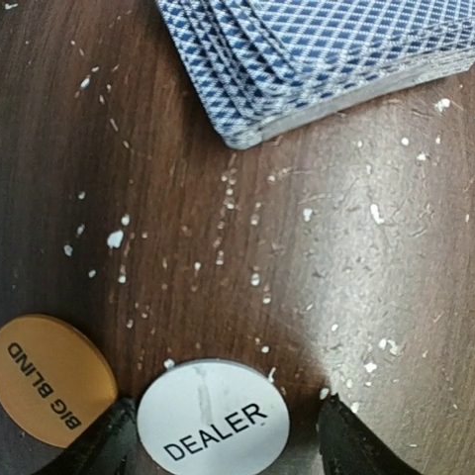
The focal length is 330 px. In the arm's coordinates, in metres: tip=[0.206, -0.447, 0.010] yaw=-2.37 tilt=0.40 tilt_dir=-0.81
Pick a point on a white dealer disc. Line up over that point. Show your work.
White dealer disc: at (214, 416)
Going straight down, the gripper lands at: (228, 417)
Gap right in the image ≈ -0.004 m
Gap up in the image ≈ 0.001 m
Image right, in the arm's axes = (cos(yaw), sin(yaw)) = (cos(-2.37), sin(-2.37)) = (-0.717, -0.697)
Image up, in the arm's axes = (-sin(yaw), cos(yaw)) = (0.697, -0.717)
Move = gap right · image right + gap up · image up = -0.004 · (-0.717, -0.697) + 0.001 · (0.697, -0.717) = (0.004, 0.002) m
Goal = tip + move = (0.206, -0.447) + (0.004, 0.002) = (0.210, -0.445) m
Distance to move = √(0.004² + 0.002²) = 0.004 m
Lined up already (within 0.02 m)? 0.004 < 0.02, so yes
